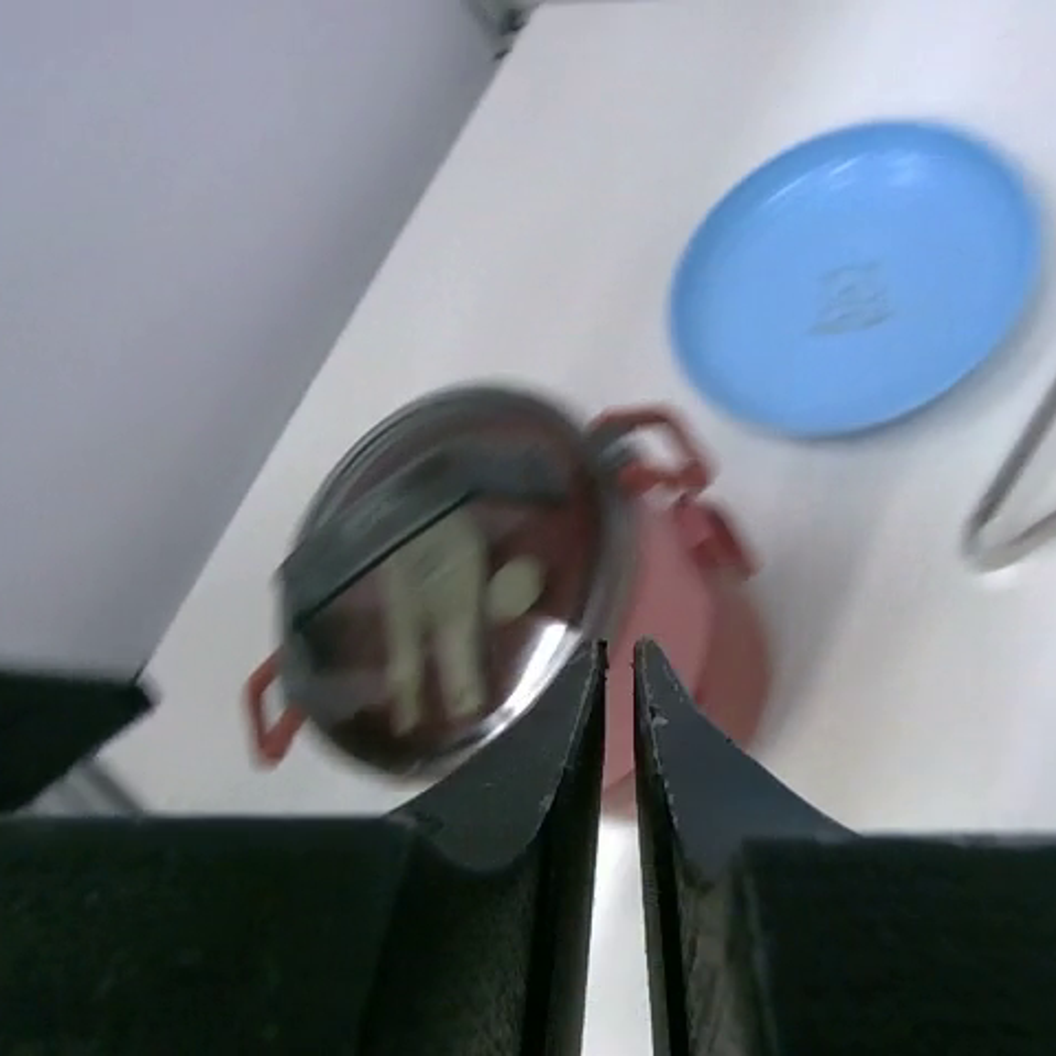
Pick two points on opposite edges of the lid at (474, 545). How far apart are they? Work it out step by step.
Physical size ≈ 14.1 cm
Edge pixels: (301, 706), (591, 437)
Size in the image = √((591 − 301)² + (706 − 437)²) = 396 px
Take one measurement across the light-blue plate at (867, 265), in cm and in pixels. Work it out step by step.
Physical size ≈ 19.7 cm
Edge pixels: (691, 376), (1021, 178)
Size in the image = √((1021 − 691)² + (376 − 178)²) = 385 px
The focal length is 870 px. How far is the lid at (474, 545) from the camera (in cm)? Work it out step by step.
Depth = focal length × physical size ÷ size in the image = 870 × 14.1 ÷ 396 = 31.0 cm
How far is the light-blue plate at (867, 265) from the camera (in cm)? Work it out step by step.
Depth = focal length × physical size ÷ size in the image = 870 × 19.7 ÷ 385 = 44.5 cm
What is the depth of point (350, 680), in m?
0.306
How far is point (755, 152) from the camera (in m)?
0.555
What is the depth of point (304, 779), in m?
0.522
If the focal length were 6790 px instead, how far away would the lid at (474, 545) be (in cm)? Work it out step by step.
Depth = focal length × physical size ÷ size in the image = 6790 × 14.1 ÷ 396 = 241.8 cm
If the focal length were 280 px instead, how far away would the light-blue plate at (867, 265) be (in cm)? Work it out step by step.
Depth = focal length × physical size ÷ size in the image = 280 × 19.7 ÷ 385 = 14.3 cm
